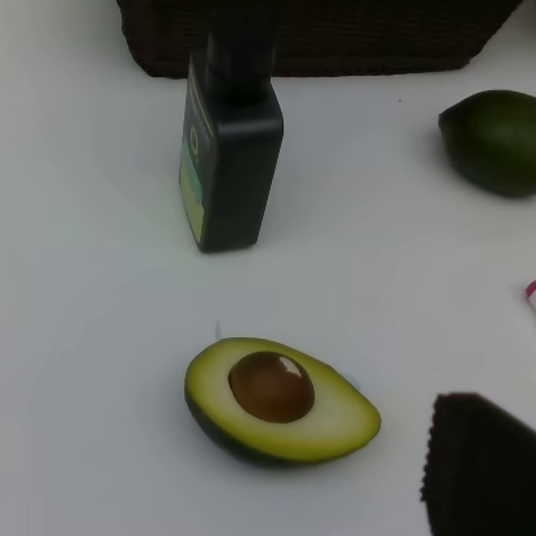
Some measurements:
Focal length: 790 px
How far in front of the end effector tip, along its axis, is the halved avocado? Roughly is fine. 196 mm
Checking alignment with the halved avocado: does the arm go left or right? right
